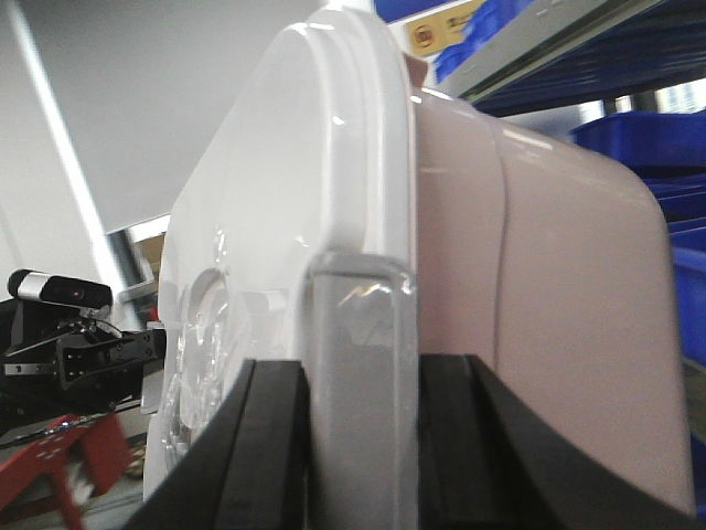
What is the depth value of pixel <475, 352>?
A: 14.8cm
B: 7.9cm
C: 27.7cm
A: 14.8cm
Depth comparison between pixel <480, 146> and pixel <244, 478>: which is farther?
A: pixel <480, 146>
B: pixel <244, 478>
A: pixel <480, 146>
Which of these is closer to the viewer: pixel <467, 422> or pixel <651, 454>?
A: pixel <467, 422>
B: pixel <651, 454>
A: pixel <467, 422>
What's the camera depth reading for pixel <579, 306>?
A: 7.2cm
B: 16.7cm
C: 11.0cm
B: 16.7cm
